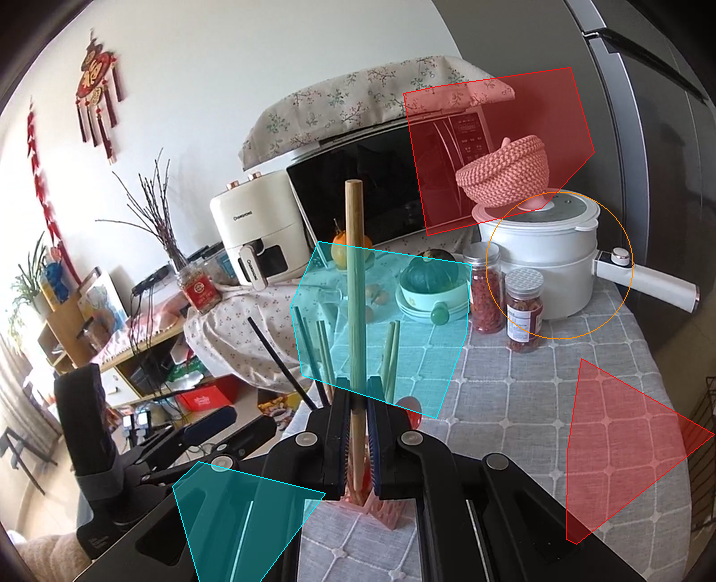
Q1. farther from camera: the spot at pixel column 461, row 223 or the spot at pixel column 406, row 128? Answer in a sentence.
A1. Between the spot at pixel column 461, row 223 and the spot at pixel column 406, row 128, the more distant from the lens is the spot at pixel column 461, row 223.

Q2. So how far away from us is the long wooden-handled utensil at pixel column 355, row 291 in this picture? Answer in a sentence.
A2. The camera depth at the long wooden-handled utensil at pixel column 355, row 291 is 0.110 metres.

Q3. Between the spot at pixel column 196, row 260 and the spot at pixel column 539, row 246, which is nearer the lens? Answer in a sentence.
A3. The spot at pixel column 539, row 246 and the spot at pixel column 196, row 260 differ in depth, and the closer of them is the spot at pixel column 539, row 246.

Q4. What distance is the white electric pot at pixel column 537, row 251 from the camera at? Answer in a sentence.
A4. The camera depth at the white electric pot at pixel column 537, row 251 is 0.325 metres.

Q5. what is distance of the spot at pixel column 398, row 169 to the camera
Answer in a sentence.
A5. Seen from the camera, the spot at pixel column 398, row 169 lies at a depth of 0.521 metres.

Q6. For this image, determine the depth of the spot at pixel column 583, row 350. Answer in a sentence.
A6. The spot at pixel column 583, row 350 is at a depth of 0.314 metres.

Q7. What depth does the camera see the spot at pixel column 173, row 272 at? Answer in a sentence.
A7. The distance between the lens and the spot at pixel column 173, row 272 is 0.917 metres.

